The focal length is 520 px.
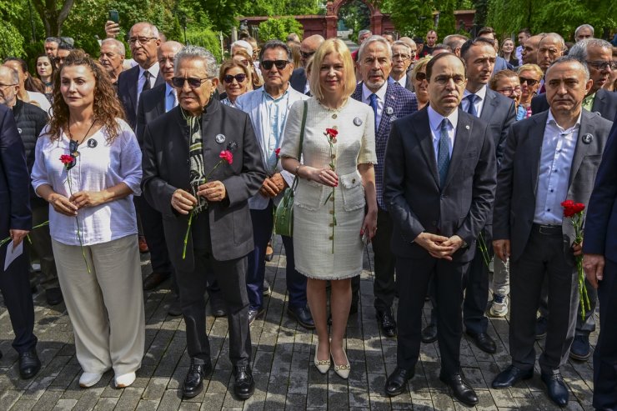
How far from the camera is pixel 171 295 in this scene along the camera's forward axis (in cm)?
570

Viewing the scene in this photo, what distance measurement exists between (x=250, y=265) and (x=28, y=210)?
1965mm

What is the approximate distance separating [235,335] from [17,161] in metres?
2.17

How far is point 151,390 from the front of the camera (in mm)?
4008

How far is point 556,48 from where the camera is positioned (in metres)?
6.89

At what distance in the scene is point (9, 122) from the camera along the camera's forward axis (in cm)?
396

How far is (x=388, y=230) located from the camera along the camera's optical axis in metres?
4.79

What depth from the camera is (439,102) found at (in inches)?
141

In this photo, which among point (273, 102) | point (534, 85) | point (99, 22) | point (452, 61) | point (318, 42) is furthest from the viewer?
point (99, 22)

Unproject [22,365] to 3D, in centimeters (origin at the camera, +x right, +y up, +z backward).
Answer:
(-235, -132, -423)

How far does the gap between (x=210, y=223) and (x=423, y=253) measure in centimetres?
154

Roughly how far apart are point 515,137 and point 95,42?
89.7 feet

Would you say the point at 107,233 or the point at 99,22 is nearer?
the point at 107,233

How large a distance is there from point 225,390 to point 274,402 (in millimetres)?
418

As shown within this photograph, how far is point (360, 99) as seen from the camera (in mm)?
4773

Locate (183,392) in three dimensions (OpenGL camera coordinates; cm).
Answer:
(-95, -142, -392)

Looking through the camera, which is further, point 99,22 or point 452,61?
point 99,22

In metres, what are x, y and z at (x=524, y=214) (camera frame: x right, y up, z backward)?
(1.58, -0.07, -3.77)

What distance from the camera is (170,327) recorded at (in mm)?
5004

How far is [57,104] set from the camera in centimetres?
381

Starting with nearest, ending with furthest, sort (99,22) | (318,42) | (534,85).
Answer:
(534,85), (318,42), (99,22)

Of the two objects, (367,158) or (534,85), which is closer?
(367,158)

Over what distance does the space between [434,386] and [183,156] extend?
2.60 meters
